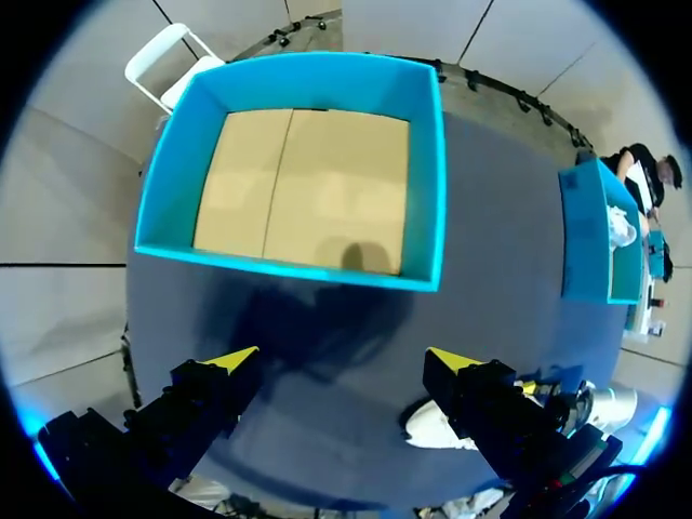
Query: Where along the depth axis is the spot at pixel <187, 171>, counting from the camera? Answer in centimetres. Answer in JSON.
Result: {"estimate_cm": 29.0}
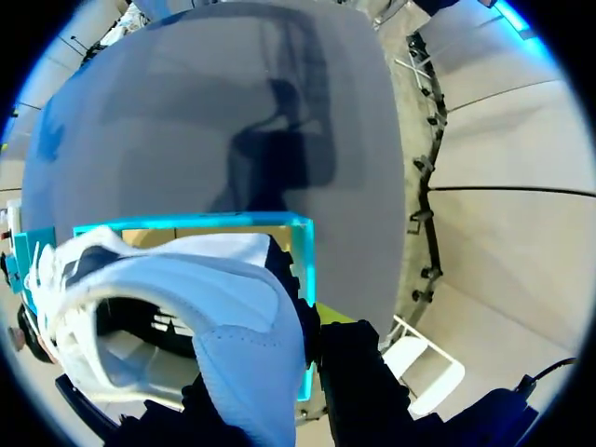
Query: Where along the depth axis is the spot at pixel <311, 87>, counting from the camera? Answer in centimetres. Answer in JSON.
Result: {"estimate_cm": 31.4}
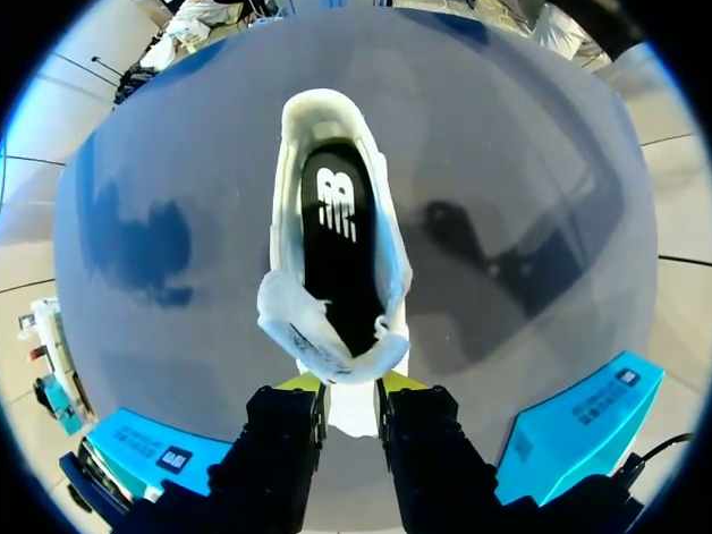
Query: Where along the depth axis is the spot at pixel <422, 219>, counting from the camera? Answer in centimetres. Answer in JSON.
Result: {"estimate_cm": 22.7}
